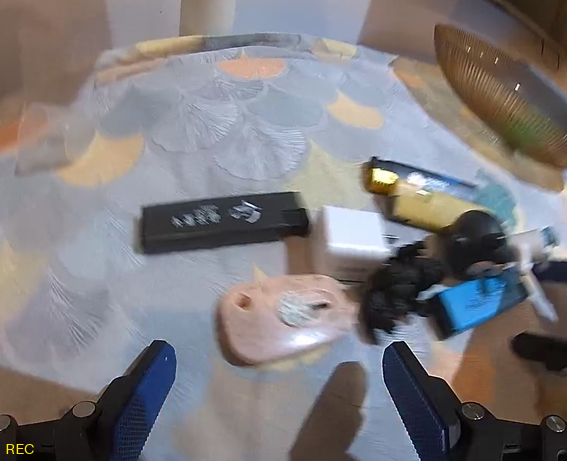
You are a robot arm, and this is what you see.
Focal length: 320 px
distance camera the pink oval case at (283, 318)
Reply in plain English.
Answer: That's 12.4cm.
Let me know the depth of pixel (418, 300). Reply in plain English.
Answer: I'd estimate 13.8cm.
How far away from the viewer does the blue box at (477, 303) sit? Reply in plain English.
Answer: That's 14.0cm.
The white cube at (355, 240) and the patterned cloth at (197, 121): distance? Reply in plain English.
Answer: Roughly 12.2cm.
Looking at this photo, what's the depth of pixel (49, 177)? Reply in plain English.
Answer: It's about 15.3cm away.
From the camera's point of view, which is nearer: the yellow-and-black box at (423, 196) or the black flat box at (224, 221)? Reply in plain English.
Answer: The black flat box is nearer.
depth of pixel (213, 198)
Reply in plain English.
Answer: Close to 15.0cm.
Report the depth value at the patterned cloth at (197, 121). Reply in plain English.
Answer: About 18.5cm from the camera.
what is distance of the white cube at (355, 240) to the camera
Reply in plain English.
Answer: Roughly 13.2cm.
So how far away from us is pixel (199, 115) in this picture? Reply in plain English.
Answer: About 18.7cm.
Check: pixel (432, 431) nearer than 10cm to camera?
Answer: yes
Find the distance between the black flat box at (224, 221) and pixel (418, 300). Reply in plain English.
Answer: The distance is about 9.7cm.
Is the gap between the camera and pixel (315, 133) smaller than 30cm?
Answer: yes
